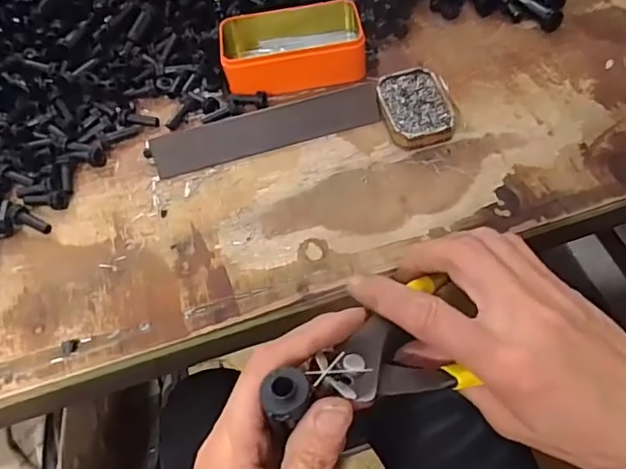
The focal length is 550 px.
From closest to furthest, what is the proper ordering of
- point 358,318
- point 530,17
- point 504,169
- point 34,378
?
point 358,318, point 34,378, point 504,169, point 530,17

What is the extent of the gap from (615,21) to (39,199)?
1.964 feet

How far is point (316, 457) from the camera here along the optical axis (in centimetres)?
21.5

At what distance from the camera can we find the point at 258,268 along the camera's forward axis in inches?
18.08

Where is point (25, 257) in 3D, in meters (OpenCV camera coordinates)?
(-0.248, 0.020, 0.492)

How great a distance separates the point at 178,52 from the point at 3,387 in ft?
1.202

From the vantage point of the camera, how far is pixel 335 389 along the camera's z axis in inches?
8.65

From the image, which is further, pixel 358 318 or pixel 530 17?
pixel 530 17

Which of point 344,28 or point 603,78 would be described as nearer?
point 603,78

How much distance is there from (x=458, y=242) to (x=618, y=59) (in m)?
0.397

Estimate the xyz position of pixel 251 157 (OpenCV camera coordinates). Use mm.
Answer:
(-58, -73, 525)

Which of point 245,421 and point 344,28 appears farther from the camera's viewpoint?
point 344,28

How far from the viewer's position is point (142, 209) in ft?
1.656

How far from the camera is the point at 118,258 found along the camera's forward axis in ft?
1.576

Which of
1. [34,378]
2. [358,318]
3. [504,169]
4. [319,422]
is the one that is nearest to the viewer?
[319,422]

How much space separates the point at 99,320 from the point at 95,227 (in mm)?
94

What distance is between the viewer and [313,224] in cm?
47.5

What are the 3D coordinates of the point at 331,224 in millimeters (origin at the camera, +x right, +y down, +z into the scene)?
(17, -8, 474)

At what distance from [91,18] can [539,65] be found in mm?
479

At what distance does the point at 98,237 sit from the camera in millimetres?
495

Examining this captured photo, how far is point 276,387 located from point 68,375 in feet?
0.915

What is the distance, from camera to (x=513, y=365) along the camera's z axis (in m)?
0.225

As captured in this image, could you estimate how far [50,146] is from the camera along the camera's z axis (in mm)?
532
